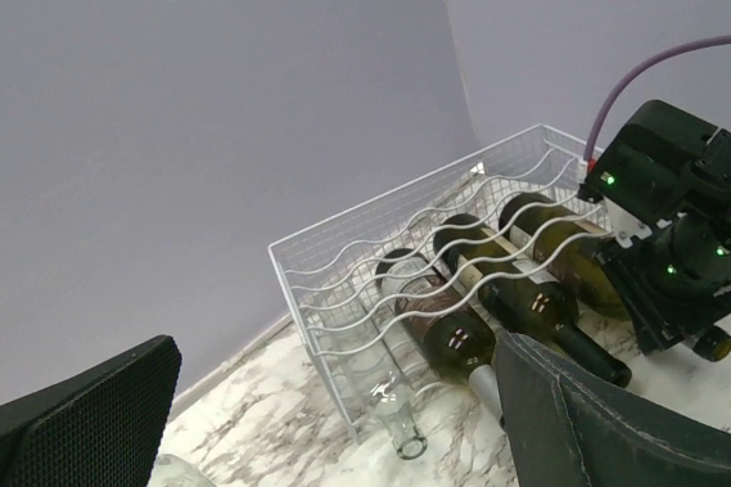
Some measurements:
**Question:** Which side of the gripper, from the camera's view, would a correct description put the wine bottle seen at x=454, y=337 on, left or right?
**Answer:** right

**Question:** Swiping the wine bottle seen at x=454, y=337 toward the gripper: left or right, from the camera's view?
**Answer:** left

